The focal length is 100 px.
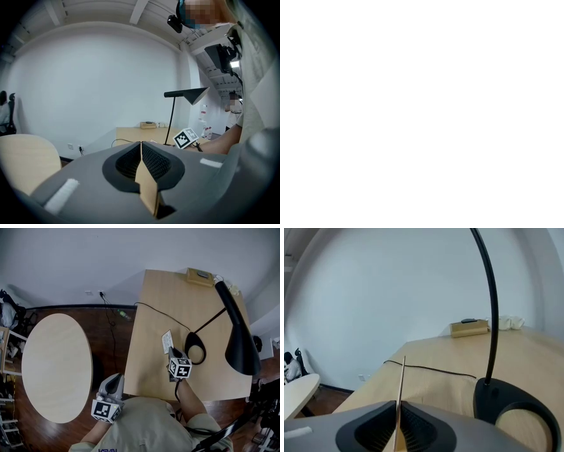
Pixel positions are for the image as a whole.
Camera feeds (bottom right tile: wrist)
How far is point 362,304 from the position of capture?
2.556ft

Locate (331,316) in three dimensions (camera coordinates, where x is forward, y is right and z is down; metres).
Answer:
(0.852, -1.135, -0.357)

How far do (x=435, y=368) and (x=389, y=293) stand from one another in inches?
27.86

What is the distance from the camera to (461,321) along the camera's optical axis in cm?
70.6

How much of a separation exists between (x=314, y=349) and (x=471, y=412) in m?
2.410

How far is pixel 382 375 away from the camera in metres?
0.347

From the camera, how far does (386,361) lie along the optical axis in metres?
0.473

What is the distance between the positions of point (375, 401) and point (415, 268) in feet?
2.828

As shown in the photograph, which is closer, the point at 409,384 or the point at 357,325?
the point at 409,384

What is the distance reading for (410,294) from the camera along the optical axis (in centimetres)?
72.3

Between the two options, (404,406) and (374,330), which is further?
(374,330)

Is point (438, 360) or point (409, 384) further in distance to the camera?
point (438, 360)

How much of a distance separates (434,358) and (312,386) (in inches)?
30.39

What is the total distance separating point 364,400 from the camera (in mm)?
217

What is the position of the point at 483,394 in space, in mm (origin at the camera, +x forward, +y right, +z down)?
(167, 124, 103)

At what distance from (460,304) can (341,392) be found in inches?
91.23

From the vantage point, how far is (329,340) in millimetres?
959

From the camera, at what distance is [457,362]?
0.346m

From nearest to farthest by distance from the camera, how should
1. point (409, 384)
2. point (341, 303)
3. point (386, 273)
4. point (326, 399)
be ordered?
point (409, 384) < point (386, 273) < point (341, 303) < point (326, 399)

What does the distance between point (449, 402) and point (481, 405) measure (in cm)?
7.2

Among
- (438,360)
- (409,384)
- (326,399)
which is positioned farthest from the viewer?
(326,399)

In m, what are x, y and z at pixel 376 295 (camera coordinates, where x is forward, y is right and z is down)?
(0.747, -0.391, -0.402)

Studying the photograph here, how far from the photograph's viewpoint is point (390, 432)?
6.5 centimetres
